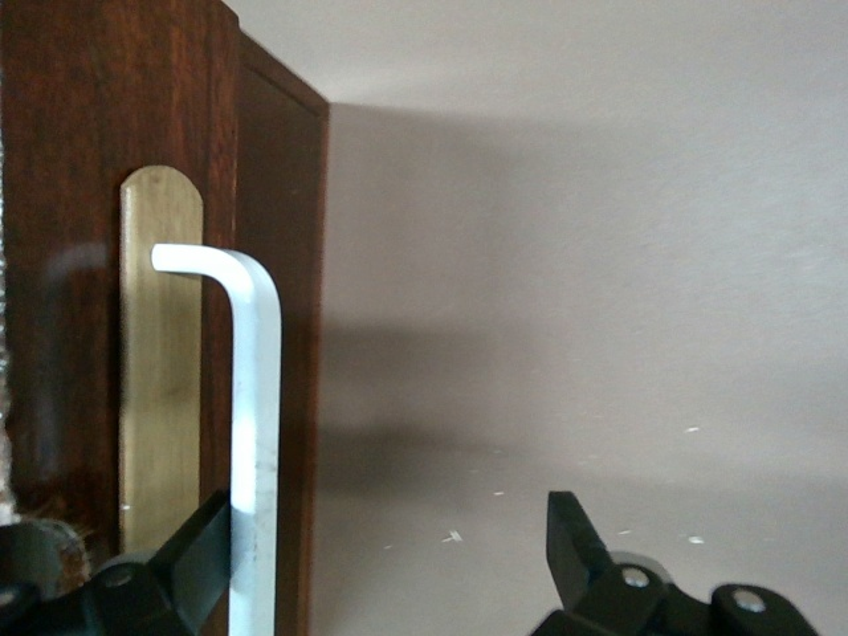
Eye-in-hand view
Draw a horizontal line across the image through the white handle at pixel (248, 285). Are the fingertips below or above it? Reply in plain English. In the image, the fingertips are below the white handle at pixel (248, 285).
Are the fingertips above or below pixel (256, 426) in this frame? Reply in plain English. In the frame, the fingertips are below pixel (256, 426).
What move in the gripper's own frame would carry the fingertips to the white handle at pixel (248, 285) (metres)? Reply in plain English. 0.036 m to the left, 0.075 m up and 0.026 m back in the hand's frame.
